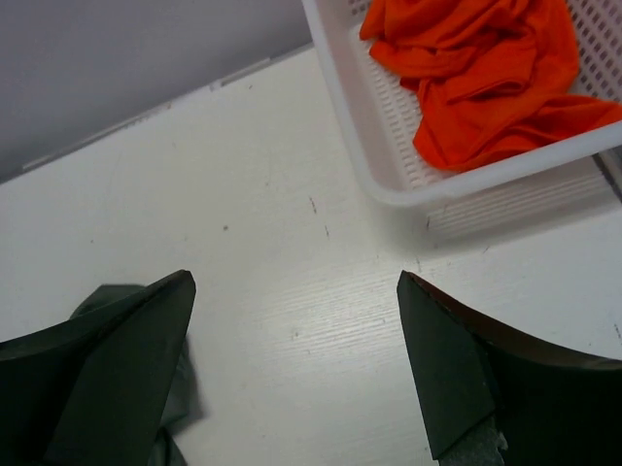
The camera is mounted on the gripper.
If I'm looking through this camera, how far away is pixel (x=321, y=58)? Give it in centimetres. Answer in JSON.
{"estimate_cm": 36.1}

Looking at this photo, what's the depth of pixel (x=38, y=72)? Give it in centimetres. Answer in JSON.
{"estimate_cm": 48.9}

From the camera, how far is pixel (x=443, y=113)? Give it in centimetres. Answer in JSON.
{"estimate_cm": 38.5}

